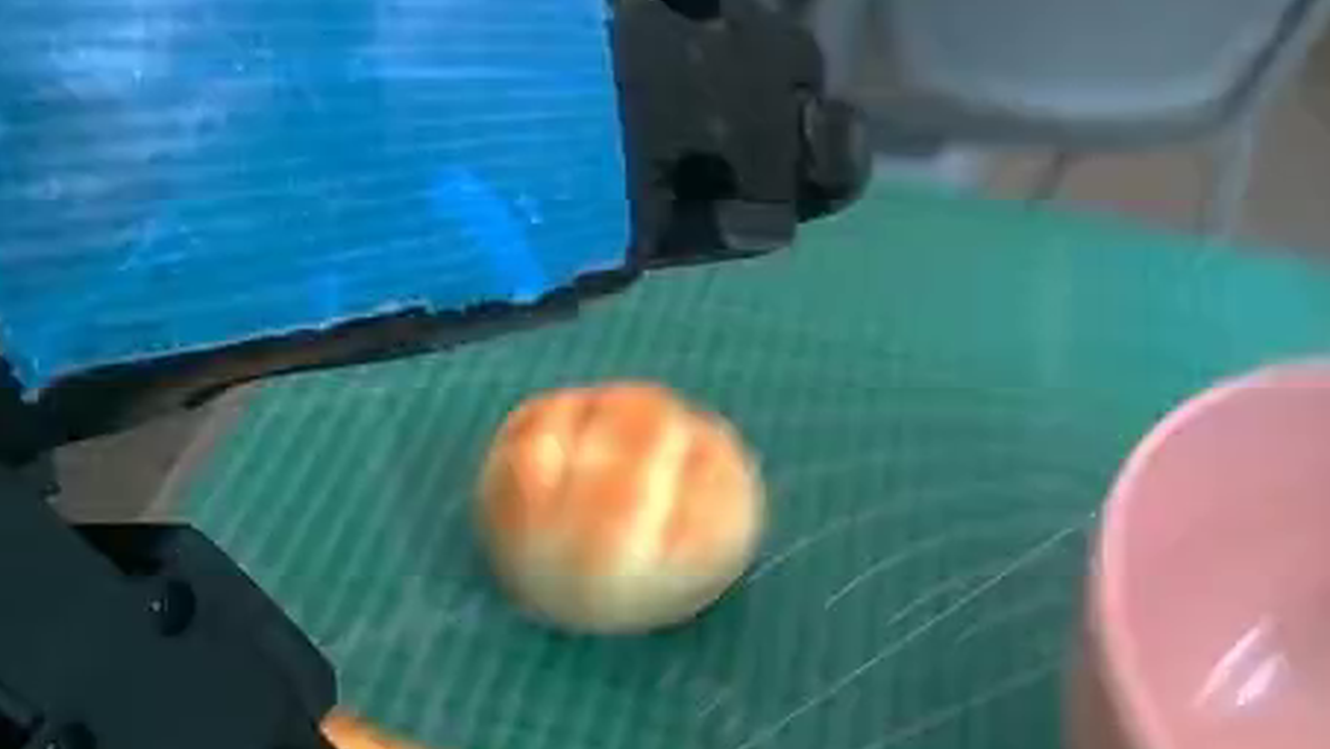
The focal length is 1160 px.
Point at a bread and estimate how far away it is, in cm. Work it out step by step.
Location: (620, 494)
Edges: (479, 525), (762, 490)
Apparent size = sqrt((762 - 479)**2 + (525 - 490)**2) = 285 px
Physical size ~ 7.7 cm
Depth = focal length * physical size / apparent size = 1160 * 7.7 / 285 = 31.3 cm
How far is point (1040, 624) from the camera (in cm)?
33.9
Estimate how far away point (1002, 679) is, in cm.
32.4
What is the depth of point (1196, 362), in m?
0.421
